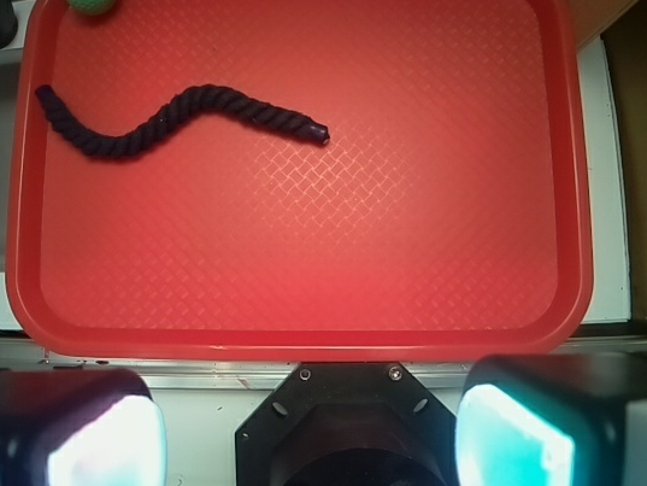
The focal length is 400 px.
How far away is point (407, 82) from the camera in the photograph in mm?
294

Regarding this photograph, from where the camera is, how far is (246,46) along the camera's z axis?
29.1 centimetres

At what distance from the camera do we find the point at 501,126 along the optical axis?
0.30 metres

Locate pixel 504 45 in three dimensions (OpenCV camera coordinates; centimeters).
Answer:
(13.8, -15.0, 30.2)

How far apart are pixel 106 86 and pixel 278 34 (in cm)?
13.5

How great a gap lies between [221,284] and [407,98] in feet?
0.62

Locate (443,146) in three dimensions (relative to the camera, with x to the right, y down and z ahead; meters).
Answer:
(0.087, -0.070, 0.293)

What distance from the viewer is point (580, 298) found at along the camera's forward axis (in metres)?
0.27

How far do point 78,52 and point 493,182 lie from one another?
32.6 centimetres

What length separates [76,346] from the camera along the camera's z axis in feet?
0.84

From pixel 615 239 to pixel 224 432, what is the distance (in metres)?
0.33

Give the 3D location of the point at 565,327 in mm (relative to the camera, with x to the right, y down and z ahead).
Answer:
(166, 57, 273)

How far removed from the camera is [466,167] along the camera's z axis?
293 mm

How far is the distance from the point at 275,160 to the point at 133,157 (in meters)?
0.10

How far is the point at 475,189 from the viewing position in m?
0.29

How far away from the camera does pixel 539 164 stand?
29.7 centimetres

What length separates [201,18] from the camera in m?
0.29

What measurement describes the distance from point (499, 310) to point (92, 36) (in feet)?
1.20
